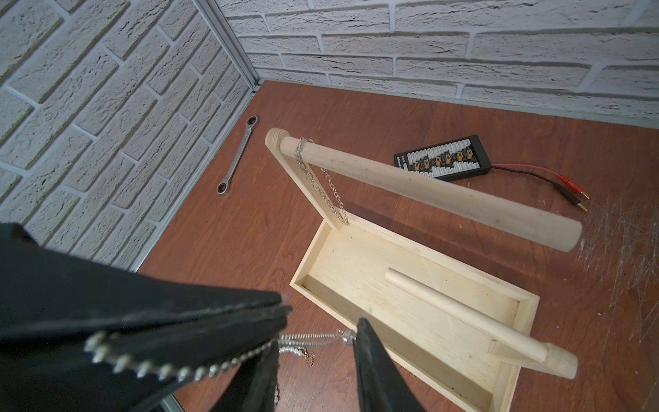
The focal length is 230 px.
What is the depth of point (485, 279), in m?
0.305
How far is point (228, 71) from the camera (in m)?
0.687
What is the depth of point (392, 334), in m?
0.341
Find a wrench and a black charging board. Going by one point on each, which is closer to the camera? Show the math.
Wrench: at (223, 187), depth ≈ 57.4 cm
Black charging board: at (456, 159), depth ≈ 40.1 cm
Depths: 40.1 < 57.4
Closer to the camera: black charging board
